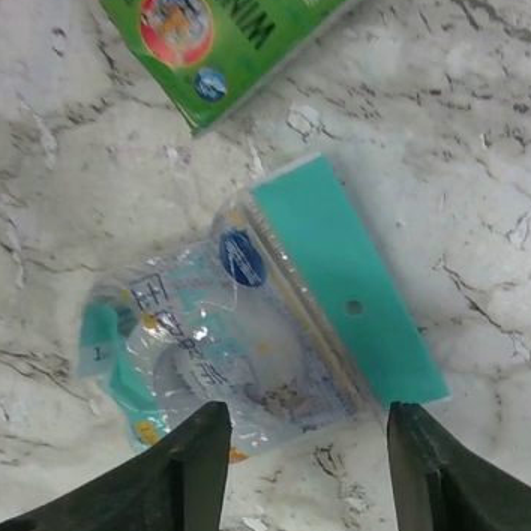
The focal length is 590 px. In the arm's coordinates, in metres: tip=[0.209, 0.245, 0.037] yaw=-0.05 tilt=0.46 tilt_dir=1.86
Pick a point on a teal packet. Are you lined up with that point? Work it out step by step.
Teal packet: at (278, 318)
Spot straight below the gripper: (319, 381)
Offset right in the picture ≈ -0.010 m
Offset up in the picture ≈ 0.020 m
Picture right, in the arm's axes = (cos(yaw), sin(yaw)) = (cos(-0.05), sin(-0.05)) = (0.999, -0.050)
Picture up, in the arm's axes = (-sin(yaw), cos(yaw)) = (0.050, 0.999)
Move = offset right * picture right + offset up * picture up = -0.010 * (0.999, -0.050) + 0.020 * (0.050, 0.999) = (-0.009, 0.020) m
New position = tip + move = (0.209, 0.245) + (-0.009, 0.020) = (0.200, 0.265) m
Length of the move = sqrt((-0.009)^2 + 0.020^2) = 0.022 m
Lined up (within 0.02 m)? 0.022 >= 0.02, so no
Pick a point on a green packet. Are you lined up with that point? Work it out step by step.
Green packet: at (207, 36)
Spot straight below the gripper: (319, 381)
Offset right in the picture ≈ -0.018 m
Offset up in the picture ≈ 0.085 m
Picture right, in the arm's axes = (cos(yaw), sin(yaw)) = (cos(-0.05), sin(-0.05)) = (0.999, -0.050)
Picture up, in the arm's axes = (-sin(yaw), cos(yaw)) = (0.050, 0.999)
Move = offset right * picture right + offset up * picture up = -0.018 * (0.999, -0.050) + 0.085 * (0.050, 0.999) = (-0.014, 0.086) m
New position = tip + move = (0.209, 0.245) + (-0.014, 0.086) = (0.195, 0.331) m
Length of the move = sqrt((-0.014)^2 + 0.086^2) = 0.087 m
Lined up (within 0.02 m)? 0.087 >= 0.02, so no
